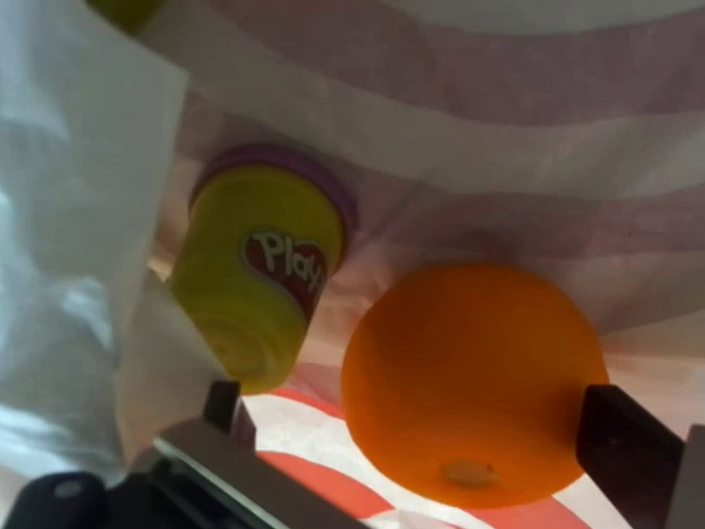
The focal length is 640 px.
How far do you reckon the yellow Play-Doh tub at pixel (259, 273) is from the orange fruit at pixel (467, 372)?
0.057 metres
Jaw opening for the orange fruit?
0.062 metres
